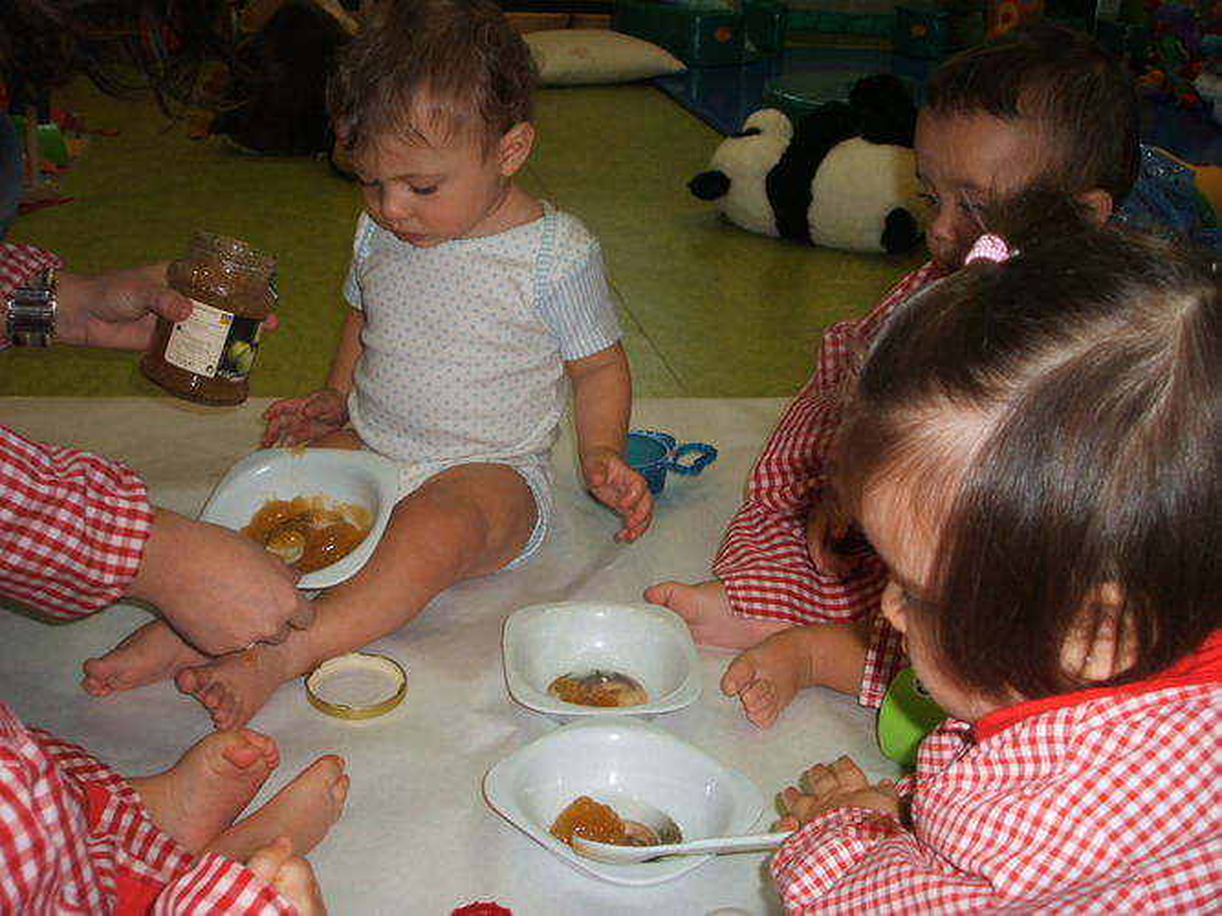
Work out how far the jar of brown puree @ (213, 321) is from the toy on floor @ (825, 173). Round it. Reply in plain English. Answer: The 3D distance between the jar of brown puree @ (213, 321) and the toy on floor @ (825, 173) comes to 4 feet.
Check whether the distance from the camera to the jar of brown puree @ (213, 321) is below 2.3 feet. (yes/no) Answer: No
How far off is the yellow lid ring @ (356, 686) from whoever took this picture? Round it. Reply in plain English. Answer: The distance from the camera to the yellow lid ring @ (356, 686) is 4 feet.
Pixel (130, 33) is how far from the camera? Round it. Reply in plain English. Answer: Pixel (130, 33) has a depth from the camera of 3 feet.
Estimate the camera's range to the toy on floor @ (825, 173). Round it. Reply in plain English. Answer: The distance from the camera to the toy on floor @ (825, 173) comes out to 7 feet.
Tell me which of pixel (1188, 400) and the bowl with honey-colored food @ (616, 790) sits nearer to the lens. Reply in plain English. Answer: Between the bowl with honey-colored food @ (616, 790) and pixel (1188, 400), the nearer to the camera turns out to be pixel (1188, 400).
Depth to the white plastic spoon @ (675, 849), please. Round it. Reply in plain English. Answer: Seen from the camera, the white plastic spoon @ (675, 849) lies at a depth of 3 feet.
